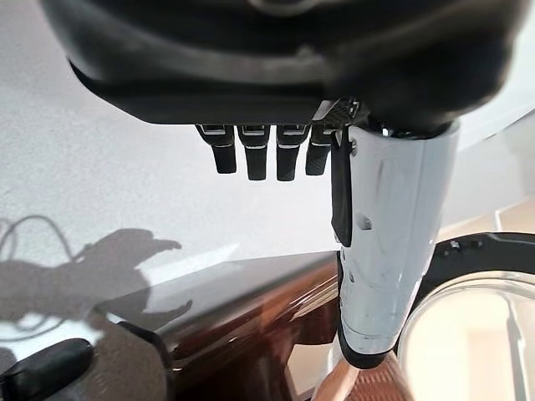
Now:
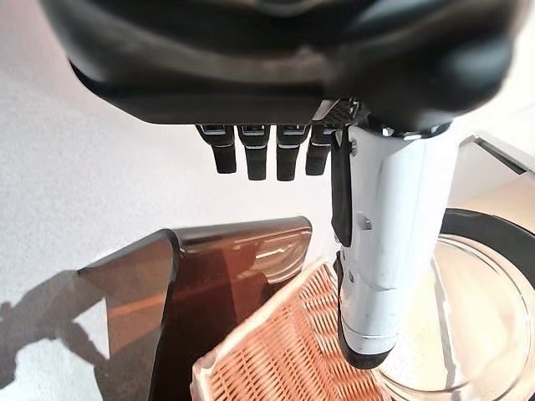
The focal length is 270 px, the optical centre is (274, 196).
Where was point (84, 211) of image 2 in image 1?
[98, 235]
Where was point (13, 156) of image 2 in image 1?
[17, 181]
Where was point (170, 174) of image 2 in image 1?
[192, 179]
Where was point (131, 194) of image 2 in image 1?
[149, 208]
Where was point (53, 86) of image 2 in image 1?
[56, 92]
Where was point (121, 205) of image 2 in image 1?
[139, 222]
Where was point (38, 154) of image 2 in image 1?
[44, 175]
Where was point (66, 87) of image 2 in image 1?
[71, 91]
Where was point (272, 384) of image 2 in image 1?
out of view
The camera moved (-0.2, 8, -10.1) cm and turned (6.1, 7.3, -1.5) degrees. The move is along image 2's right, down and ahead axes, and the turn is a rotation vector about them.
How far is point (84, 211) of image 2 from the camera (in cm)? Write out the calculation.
Match in image 1: (98, 235)
Lens distortion: small
Corrected for the turn = (98, 235) rotated by (-6.1, -7.3, 1.5) degrees = (38, 265)
Disparity in y = 265 - 211 = 54 px
Pixels from centre = 265 - 196 = 69 px
Depth = (focal length · move down - pixels from centre · move ahead) / disparity = (270 · 8 - 69 · (-10.1)) / 54 = (2160 - (-696.9)) / 54 = 2856.9 / 54 = 52.9 cm
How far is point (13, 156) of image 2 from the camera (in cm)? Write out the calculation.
Match in image 1: (17, 181)
Lens distortion: small
Corrected for the turn = (17, 181) rotated by (-6.1, -7.3, 1.5) degrees = (-57, 202)
Disparity in x = -57 - 13 = -70 px
Pixels from centre = -57 - 274 = -331 px
Depth = (focal length · move right - pixels from centre · move ahead) / disparity = (270 · (-0.2) - (-331) · (-10.1)) / (-70) = (-54 - 3343.1) / (-70) = -3397.1 / (-70) = 48.5 cm
